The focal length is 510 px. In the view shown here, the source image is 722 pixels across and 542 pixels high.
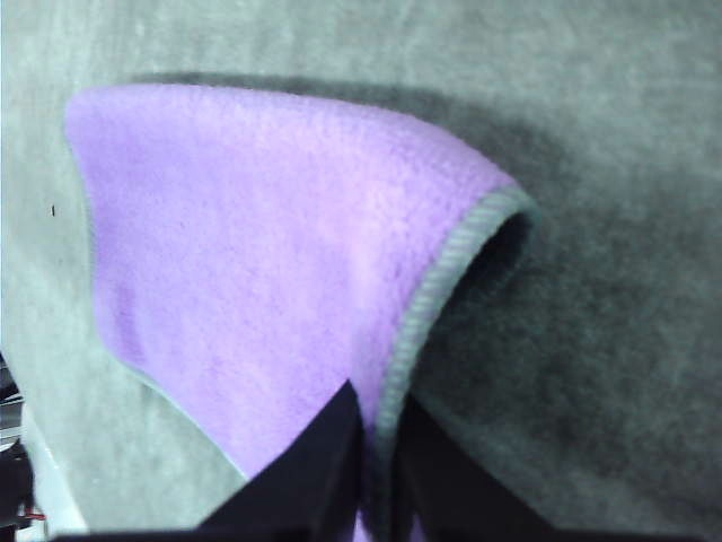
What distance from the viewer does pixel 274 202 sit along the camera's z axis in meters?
0.148

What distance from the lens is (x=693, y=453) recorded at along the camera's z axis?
85mm

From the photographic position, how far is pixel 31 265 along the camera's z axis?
42.2cm

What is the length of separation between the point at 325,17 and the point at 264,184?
51 millimetres

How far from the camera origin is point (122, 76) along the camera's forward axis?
0.265 metres

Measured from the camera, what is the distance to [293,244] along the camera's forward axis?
146 mm

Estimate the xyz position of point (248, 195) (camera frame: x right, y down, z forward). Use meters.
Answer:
(-0.038, -0.023, 0.158)

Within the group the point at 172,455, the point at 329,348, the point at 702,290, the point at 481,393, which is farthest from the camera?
the point at 172,455

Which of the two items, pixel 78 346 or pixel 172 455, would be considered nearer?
pixel 172 455

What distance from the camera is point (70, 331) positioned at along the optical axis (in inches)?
13.60

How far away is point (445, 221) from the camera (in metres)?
0.089

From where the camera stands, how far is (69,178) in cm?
33.8

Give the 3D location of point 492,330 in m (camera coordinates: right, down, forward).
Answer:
(0.027, 0.013, 0.111)

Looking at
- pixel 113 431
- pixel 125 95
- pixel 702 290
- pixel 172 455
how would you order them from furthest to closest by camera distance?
1. pixel 113 431
2. pixel 172 455
3. pixel 125 95
4. pixel 702 290

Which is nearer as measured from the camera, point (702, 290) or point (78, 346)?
point (702, 290)

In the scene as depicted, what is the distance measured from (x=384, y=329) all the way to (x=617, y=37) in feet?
0.218

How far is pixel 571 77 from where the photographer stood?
9.7 cm

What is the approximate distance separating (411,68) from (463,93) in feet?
0.059

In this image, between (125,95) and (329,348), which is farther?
(125,95)

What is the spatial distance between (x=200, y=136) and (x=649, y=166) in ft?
0.438

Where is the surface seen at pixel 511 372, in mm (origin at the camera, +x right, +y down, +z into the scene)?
(30, 22, 108)

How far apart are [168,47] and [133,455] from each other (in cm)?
20.2
